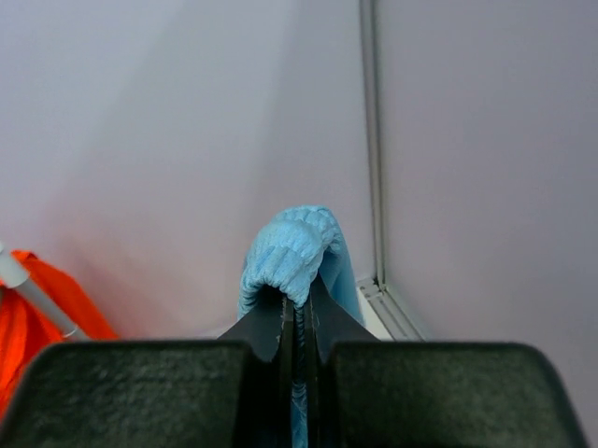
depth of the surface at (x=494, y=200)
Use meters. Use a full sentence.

Along the camera's viewing axis, the surface at (x=494, y=200) is 0.510 metres out.

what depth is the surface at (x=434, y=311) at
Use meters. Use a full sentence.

The surface at (x=434, y=311) appears at a camera distance of 0.781 metres.

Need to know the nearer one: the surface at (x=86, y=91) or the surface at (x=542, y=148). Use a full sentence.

For the surface at (x=86, y=91) versus the surface at (x=542, y=148), closer to the camera is the surface at (x=542, y=148).

